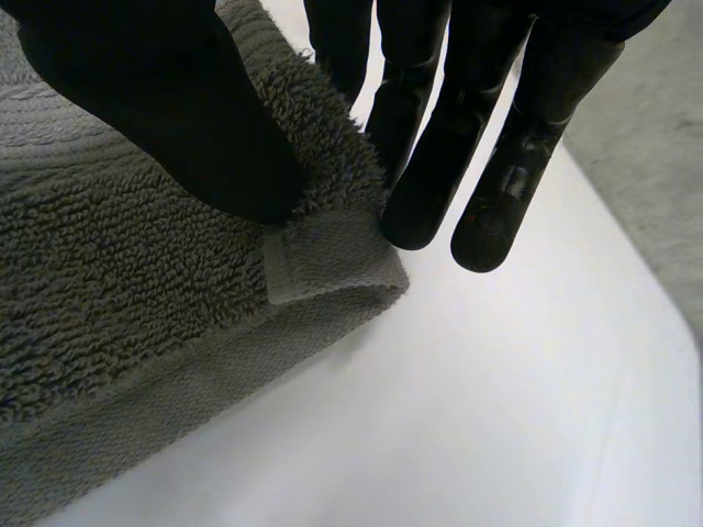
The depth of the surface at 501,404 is 29cm.
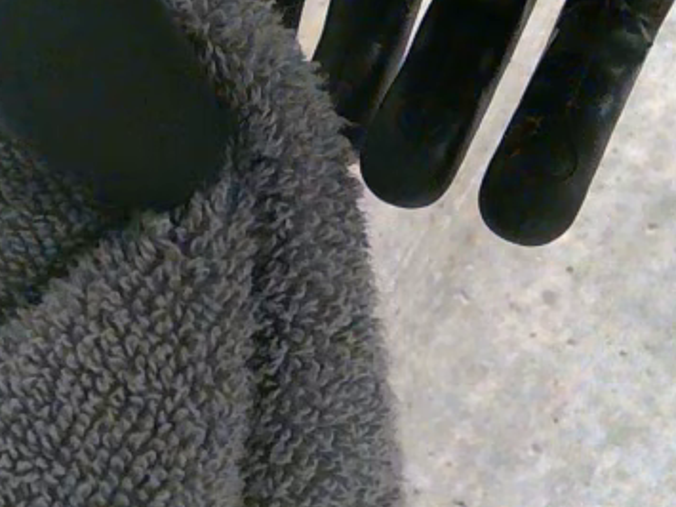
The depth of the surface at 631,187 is 63cm.
